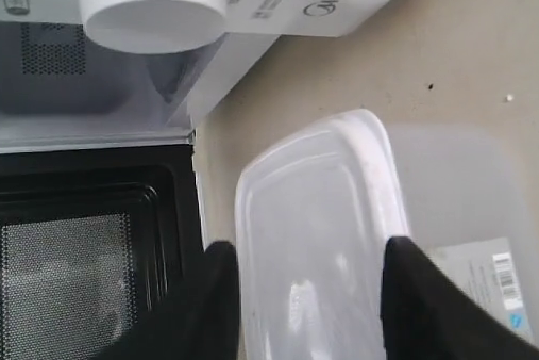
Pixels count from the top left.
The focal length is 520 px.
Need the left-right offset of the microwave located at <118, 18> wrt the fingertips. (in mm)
Looks like 54 mm left.
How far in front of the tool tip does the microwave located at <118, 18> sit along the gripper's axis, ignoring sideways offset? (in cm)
That'd be 5.7 cm.
